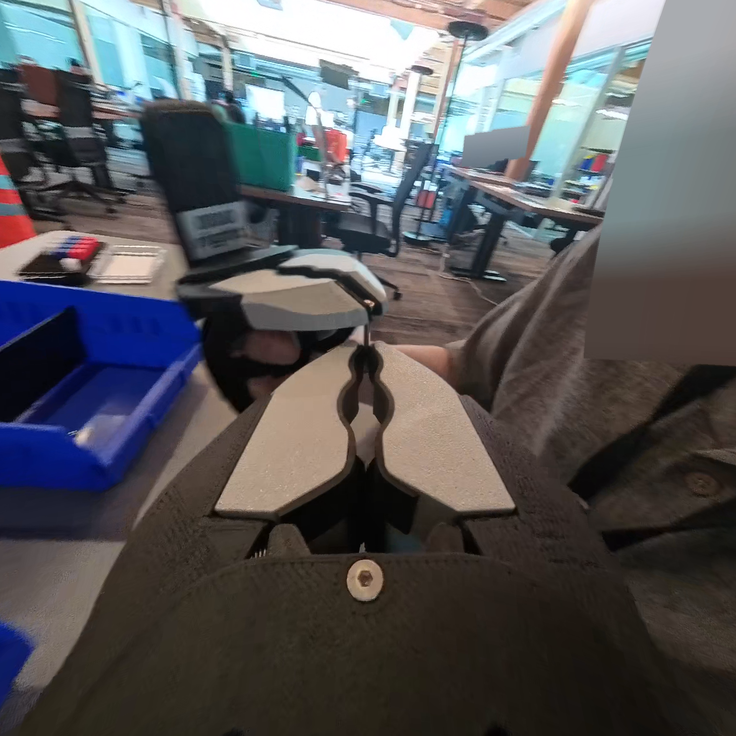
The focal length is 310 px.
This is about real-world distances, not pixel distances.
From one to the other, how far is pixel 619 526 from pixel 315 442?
21.1 centimetres

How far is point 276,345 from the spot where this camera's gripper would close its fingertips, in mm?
47

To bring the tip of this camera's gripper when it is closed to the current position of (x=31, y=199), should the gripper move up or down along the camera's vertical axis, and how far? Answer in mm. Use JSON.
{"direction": "up", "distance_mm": 1594}

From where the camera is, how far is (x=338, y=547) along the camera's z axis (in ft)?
0.889

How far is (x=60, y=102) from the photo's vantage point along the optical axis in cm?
248.2

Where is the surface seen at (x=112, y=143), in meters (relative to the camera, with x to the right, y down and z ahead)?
(-4.041, -3.556, 4.884)

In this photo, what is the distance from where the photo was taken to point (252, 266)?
181mm

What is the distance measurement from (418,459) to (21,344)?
456mm

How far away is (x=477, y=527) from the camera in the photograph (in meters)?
0.061

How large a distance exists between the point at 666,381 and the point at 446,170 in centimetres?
412.9

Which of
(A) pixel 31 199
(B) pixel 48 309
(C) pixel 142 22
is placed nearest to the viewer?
(B) pixel 48 309

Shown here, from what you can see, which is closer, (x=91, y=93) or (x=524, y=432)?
(x=524, y=432)

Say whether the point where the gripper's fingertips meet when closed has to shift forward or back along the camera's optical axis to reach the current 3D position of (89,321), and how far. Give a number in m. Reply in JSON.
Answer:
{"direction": "forward", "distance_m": 0.251}

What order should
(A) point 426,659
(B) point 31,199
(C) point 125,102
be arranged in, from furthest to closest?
(C) point 125,102 > (B) point 31,199 > (A) point 426,659

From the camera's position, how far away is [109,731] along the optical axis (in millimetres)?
36

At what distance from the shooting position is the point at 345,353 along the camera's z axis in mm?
116

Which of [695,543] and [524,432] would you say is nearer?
[695,543]

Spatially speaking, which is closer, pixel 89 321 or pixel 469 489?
pixel 469 489

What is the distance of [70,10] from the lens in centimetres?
454.5

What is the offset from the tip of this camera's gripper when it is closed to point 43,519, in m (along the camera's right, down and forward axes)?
(-0.280, 0.140, 0.123)

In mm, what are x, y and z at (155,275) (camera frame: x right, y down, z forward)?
(-451, -198, 656)

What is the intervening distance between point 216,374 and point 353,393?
108 mm

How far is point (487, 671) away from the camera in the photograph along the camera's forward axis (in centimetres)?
4.0

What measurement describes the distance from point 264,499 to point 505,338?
308mm

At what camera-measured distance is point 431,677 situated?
0.131 feet

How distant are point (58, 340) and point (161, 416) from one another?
167mm

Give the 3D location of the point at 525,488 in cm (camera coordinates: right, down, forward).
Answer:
(3.4, 2.6, 6.8)
